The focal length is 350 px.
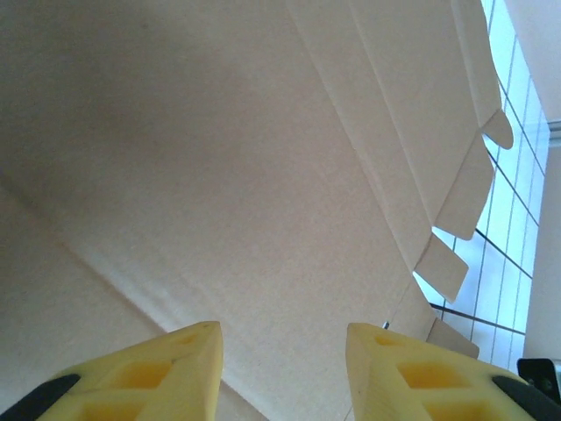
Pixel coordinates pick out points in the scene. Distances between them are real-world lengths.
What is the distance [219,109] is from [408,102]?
0.185m

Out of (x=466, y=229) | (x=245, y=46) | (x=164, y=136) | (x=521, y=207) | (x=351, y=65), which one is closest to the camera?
(x=164, y=136)

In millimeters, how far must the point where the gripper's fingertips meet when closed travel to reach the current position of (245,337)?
88

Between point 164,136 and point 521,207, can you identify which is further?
point 521,207

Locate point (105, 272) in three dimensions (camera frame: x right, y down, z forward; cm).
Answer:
(-6.4, 2.2, 12.8)

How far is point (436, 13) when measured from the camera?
0.311m

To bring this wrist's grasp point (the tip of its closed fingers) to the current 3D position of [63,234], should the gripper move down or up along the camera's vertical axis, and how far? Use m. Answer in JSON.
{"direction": "up", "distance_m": 0.027}

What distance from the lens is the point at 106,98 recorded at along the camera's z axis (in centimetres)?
12.6

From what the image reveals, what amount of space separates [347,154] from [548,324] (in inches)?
25.81

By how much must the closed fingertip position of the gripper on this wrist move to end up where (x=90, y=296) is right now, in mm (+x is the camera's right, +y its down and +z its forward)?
(-70, -4, 31)

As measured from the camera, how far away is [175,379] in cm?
6.4

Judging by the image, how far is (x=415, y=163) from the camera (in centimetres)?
29.5

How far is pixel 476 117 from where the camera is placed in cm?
39.1

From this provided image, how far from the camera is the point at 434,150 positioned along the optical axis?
12.53 inches

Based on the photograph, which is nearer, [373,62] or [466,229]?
[373,62]

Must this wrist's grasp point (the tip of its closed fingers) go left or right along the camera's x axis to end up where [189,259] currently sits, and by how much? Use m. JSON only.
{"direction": "left", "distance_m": 0.040}

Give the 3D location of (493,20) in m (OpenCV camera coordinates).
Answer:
(0.259, -0.232, 0.416)

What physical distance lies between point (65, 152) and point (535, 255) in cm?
76.4

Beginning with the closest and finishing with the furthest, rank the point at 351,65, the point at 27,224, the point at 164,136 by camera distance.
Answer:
the point at 27,224
the point at 164,136
the point at 351,65

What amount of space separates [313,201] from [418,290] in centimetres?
16.1

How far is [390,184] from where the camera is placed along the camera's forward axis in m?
0.266

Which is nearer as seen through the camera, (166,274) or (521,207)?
(166,274)

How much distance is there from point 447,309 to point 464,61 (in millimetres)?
258

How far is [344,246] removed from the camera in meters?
0.229

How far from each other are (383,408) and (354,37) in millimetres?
225

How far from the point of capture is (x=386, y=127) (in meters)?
0.259

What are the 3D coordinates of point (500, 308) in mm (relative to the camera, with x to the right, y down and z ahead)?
(316, 137, 490)
